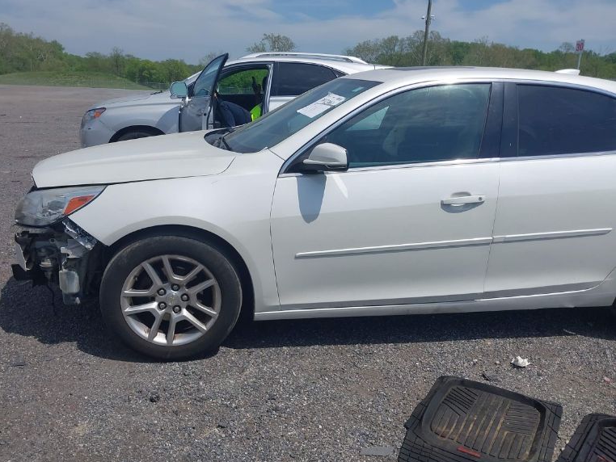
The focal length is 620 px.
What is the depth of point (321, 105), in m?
4.188
